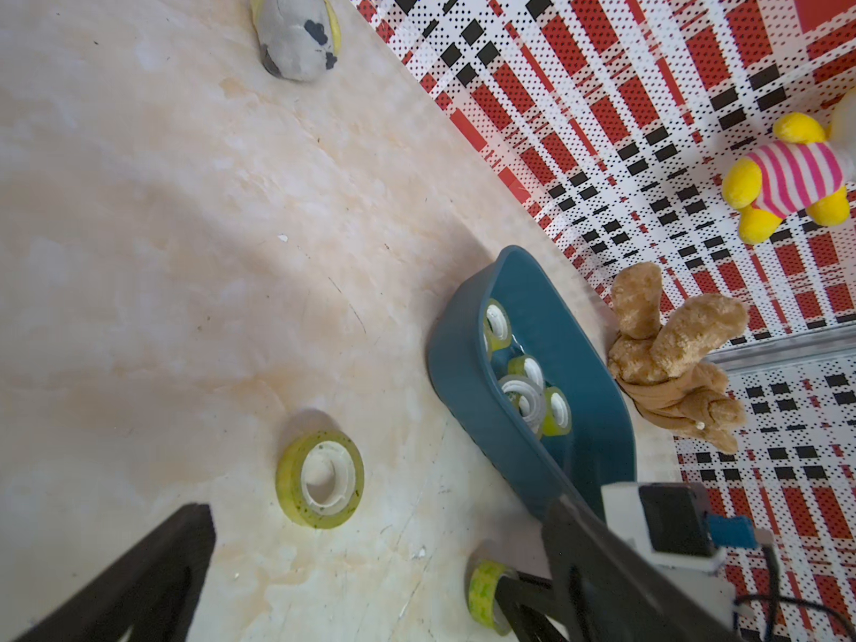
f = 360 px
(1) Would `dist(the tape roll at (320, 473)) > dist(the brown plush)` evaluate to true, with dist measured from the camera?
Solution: no
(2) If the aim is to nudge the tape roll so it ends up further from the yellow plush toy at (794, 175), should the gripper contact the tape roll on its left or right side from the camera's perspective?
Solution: right
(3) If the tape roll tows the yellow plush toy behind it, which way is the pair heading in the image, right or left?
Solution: left
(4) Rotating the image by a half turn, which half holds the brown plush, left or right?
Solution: left
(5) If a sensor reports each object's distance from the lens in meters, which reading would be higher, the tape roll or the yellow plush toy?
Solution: the yellow plush toy
